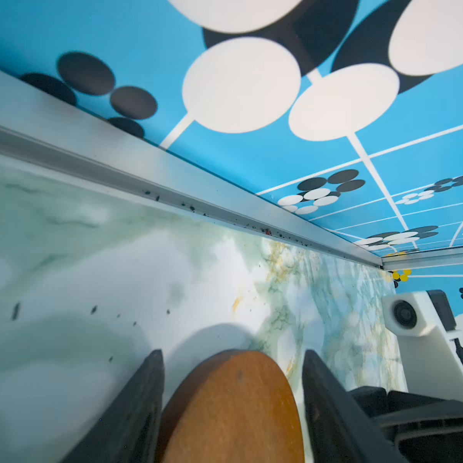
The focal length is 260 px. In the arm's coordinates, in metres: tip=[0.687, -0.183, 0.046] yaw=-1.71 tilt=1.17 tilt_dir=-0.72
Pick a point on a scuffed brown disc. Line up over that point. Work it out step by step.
Scuffed brown disc: pixel (229, 418)
Where the gripper would land: (182, 361)
Error right in the image: about 0.016 m
Error up in the image: about -0.019 m
Image right, in the arm's axes = (cos(yaw), sin(yaw)) = (cos(-1.71), sin(-1.71)) = (-0.139, -0.990)
Image up, in the arm's axes = (-sin(yaw), cos(yaw)) = (0.990, -0.139)
Move = error right * image right + error up * image up = 0.016 * (-0.139, -0.990) + (-0.019) * (0.990, -0.139) = (-0.021, -0.013) m
Target = tip + move = (0.687, -0.183) + (-0.021, -0.013) = (0.666, -0.196) m
Distance to move = sqrt((-0.021)^2 + (-0.013)^2) = 0.025 m
Lined up before moving (within 0.02 m)? 0.025 >= 0.02, so no
